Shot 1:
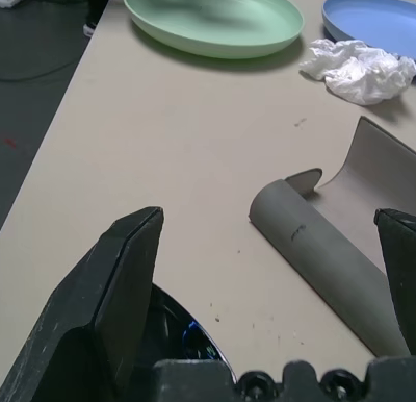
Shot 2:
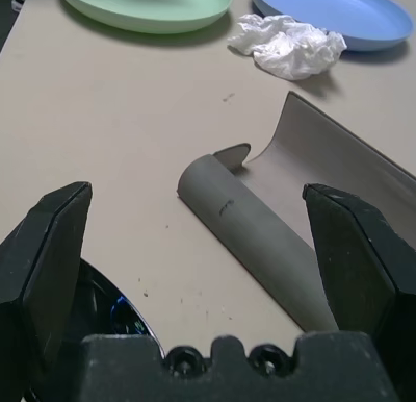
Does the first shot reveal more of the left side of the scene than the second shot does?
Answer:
yes
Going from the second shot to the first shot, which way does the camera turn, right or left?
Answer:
left
